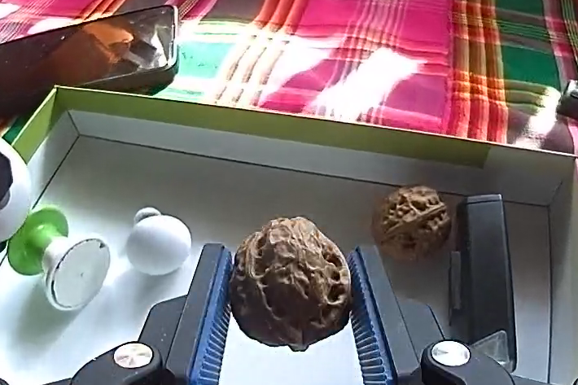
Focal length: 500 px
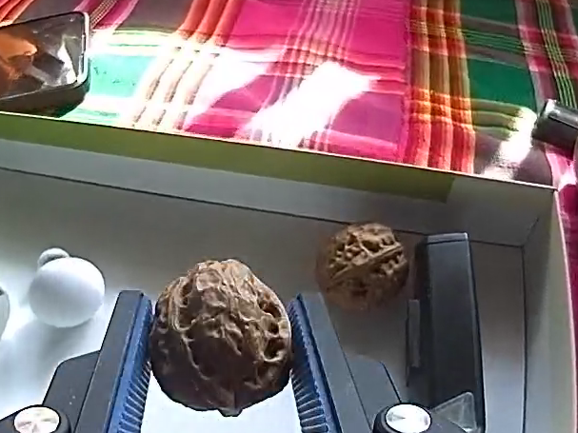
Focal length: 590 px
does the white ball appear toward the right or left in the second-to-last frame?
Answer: left
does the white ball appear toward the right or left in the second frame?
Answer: left
